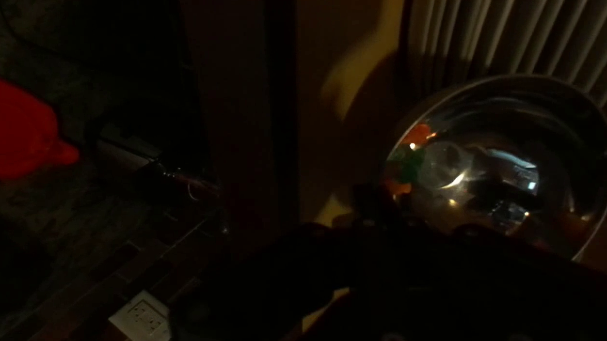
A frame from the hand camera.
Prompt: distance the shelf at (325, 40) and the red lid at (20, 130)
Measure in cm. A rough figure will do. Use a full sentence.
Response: In the real scene, the shelf at (325, 40) and the red lid at (20, 130) are separated by 55 centimetres, point to point.

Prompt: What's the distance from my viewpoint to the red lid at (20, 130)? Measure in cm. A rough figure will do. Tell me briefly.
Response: The depth of the red lid at (20, 130) is 52 centimetres.

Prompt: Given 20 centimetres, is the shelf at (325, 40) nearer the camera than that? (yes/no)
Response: yes

